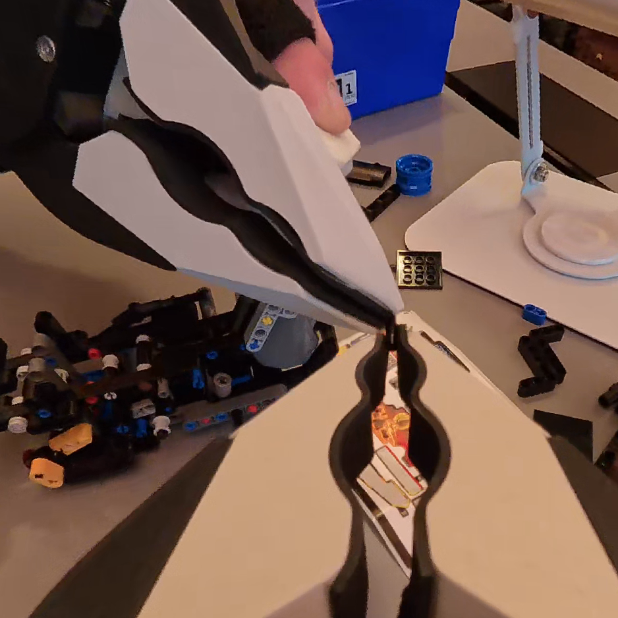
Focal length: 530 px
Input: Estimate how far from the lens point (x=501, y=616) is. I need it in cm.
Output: about 5.7cm
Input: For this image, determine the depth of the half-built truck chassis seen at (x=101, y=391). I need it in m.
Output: about 0.257m
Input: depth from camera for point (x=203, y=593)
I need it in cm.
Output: about 6.6cm
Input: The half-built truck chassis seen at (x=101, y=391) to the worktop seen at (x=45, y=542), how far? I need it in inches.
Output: about 3.0in
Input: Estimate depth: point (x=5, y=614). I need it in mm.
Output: about 232mm
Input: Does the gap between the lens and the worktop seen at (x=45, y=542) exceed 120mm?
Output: yes
